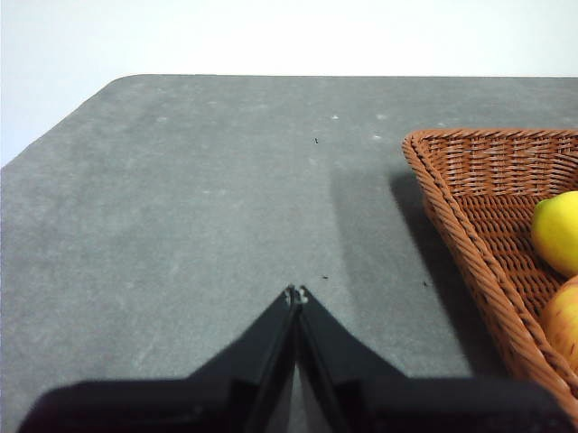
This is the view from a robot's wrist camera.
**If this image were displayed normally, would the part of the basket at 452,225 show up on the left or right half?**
right

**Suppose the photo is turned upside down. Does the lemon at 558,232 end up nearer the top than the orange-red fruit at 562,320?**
no

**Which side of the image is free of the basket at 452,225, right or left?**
left

